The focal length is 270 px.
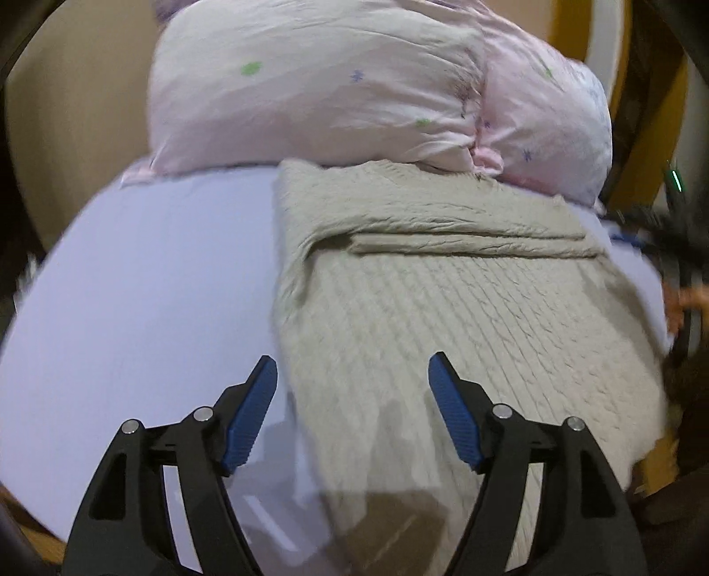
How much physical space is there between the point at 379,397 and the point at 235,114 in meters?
0.35

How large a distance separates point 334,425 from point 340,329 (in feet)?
0.19

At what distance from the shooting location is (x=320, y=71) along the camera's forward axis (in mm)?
260

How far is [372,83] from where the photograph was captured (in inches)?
11.07

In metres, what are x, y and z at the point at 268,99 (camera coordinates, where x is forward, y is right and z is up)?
(0.269, -0.101, 0.239)

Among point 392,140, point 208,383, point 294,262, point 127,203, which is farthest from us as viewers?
point 392,140

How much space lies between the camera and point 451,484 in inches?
3.93

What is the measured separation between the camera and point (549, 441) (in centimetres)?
5.7

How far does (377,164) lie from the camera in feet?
1.10

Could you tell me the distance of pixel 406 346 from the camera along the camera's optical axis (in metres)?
0.16

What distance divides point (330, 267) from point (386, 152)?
24.8 centimetres

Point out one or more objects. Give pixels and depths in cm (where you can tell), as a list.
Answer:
- sleeve (473, 243): 23.1 cm
- bed (133, 275): 17.6 cm
- beige cable-knit sweater (443, 319)

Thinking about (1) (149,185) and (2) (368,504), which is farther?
(1) (149,185)

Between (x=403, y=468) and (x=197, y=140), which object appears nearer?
(x=403, y=468)

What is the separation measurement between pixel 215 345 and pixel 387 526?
132mm

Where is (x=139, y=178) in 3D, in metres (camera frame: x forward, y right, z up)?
(0.301, -0.320, 0.172)

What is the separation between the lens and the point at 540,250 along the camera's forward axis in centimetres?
25.3

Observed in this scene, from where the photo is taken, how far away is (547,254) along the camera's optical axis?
258 millimetres
